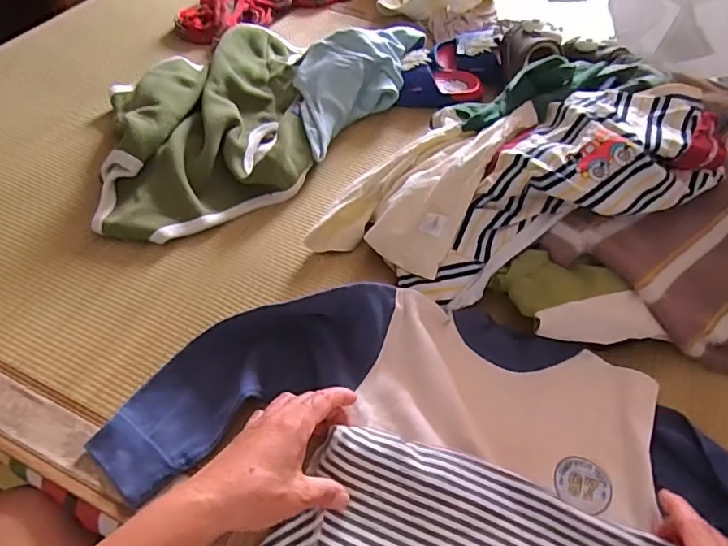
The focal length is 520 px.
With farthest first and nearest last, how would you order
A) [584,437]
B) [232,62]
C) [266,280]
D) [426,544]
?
[232,62] > [266,280] > [584,437] > [426,544]

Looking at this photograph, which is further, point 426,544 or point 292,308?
point 292,308

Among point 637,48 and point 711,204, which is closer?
point 711,204

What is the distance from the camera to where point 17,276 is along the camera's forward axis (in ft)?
1.857

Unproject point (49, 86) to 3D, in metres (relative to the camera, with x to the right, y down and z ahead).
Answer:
(-0.472, -0.279, 0.776)

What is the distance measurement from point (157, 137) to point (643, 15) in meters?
0.675

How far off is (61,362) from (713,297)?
65.0 cm

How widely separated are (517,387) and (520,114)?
12.17 inches

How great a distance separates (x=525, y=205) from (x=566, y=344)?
15.0 centimetres

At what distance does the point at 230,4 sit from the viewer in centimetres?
89.3

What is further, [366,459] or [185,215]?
[185,215]

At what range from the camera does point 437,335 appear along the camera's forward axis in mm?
530

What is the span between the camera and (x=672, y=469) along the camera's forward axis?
0.454 m

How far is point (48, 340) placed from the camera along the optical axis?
517 mm

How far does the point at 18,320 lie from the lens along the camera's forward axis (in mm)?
529

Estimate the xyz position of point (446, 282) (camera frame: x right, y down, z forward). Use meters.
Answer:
(0.088, 0.010, 0.551)

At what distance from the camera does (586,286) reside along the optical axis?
515mm

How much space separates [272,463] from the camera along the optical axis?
0.371m

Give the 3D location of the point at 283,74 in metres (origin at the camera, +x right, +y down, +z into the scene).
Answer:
(-0.118, -0.292, 0.761)

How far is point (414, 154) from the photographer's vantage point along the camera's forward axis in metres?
0.615

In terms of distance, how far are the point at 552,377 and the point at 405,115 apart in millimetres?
448

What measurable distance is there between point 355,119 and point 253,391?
44.2 centimetres

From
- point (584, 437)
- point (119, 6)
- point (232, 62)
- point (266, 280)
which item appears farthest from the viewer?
point (119, 6)
